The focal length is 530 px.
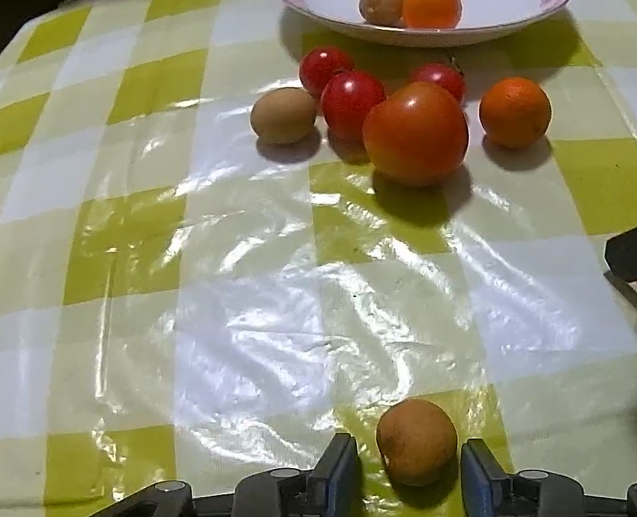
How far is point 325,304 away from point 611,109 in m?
0.178

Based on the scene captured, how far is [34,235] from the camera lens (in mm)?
231

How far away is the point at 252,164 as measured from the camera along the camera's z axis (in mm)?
237

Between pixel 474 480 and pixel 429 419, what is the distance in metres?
0.030

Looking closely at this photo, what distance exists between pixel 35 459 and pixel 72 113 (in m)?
0.198

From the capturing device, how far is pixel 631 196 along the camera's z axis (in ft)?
0.667

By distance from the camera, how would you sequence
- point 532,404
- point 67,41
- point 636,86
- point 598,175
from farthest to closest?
point 67,41 → point 636,86 → point 598,175 → point 532,404

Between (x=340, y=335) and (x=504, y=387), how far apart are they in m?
0.060

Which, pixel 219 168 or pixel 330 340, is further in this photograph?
pixel 219 168

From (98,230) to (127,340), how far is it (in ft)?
0.201

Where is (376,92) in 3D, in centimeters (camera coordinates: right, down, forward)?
(2.4, -7.4, 22.8)

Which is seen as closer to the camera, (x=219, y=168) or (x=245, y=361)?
(x=245, y=361)

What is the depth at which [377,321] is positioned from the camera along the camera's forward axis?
0.186 meters

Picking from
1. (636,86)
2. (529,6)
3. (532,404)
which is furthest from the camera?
(529,6)

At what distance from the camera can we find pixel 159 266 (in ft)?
0.691

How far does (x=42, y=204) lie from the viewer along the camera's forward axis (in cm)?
24.2

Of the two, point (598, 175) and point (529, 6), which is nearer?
point (598, 175)

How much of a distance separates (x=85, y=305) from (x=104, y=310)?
0.011 meters

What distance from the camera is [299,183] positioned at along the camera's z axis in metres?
0.227

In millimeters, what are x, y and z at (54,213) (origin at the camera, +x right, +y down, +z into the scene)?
(-130, -25, 237)

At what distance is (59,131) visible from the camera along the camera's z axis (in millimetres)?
275

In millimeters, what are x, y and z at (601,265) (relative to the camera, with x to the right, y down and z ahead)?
(110, 0, 186)

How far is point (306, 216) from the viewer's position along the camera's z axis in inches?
8.53
